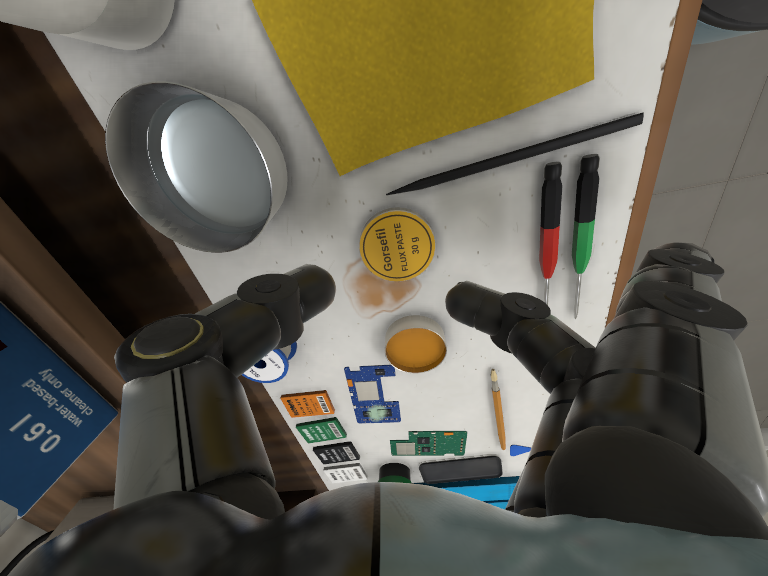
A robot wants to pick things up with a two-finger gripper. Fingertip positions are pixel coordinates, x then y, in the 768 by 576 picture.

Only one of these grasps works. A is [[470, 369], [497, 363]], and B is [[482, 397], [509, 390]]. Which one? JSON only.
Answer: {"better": "B", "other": "slips"}

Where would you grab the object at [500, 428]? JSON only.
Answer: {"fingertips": [[483, 412], [511, 408]]}

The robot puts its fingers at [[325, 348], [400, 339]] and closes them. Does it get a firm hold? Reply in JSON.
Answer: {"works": false, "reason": "finger_hits_object"}

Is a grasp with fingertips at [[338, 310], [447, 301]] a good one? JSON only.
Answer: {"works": false, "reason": "misses"}

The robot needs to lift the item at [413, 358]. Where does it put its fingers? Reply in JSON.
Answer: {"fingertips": [[372, 344], [458, 338]]}

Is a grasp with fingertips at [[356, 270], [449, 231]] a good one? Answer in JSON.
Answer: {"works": true}

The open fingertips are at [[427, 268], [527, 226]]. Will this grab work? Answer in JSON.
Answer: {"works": false, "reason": "misses"}

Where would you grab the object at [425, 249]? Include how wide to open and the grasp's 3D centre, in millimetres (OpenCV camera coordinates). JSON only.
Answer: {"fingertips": [[346, 245], [449, 243]], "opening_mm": 75, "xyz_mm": [10, -31, 206]}

